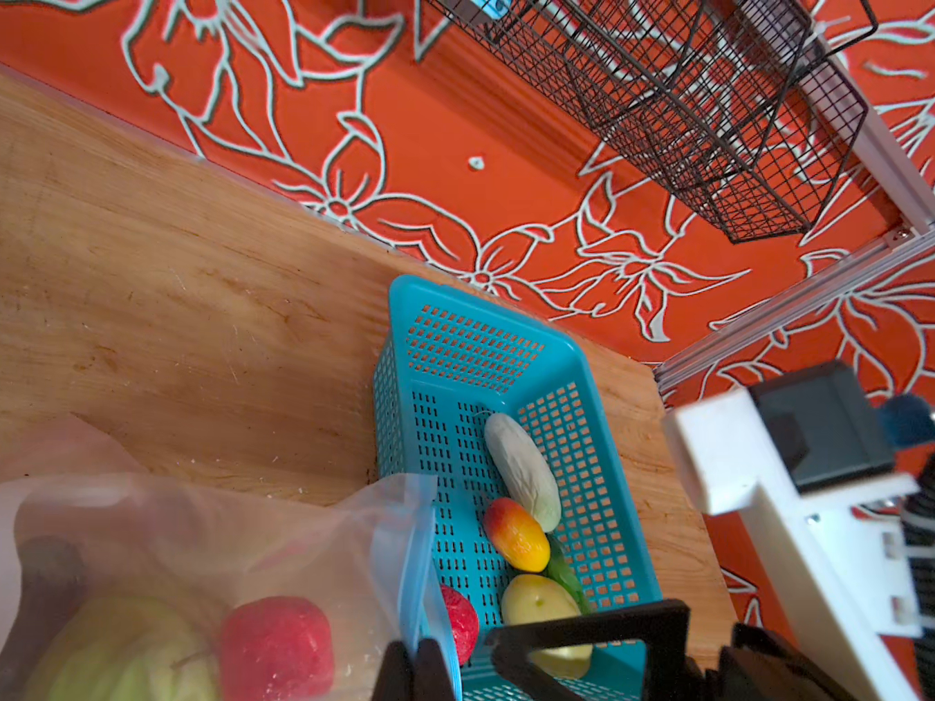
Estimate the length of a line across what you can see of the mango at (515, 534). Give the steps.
Real size ≈ 7.9 cm
Opposite edges: (488, 506), (546, 566)
Size in the image = √((546 − 488)² + (566 − 506)²) = 83 px
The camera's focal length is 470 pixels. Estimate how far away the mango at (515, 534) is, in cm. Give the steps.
Depth = focal length × real size / size in the image = 470 × 7.9 / 83 = 44.7 cm
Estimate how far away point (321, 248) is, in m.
0.540
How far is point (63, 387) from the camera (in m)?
0.336
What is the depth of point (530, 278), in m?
0.706
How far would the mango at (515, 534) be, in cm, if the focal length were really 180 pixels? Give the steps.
Depth = focal length × real size / size in the image = 180 × 7.9 / 83 = 17.1 cm
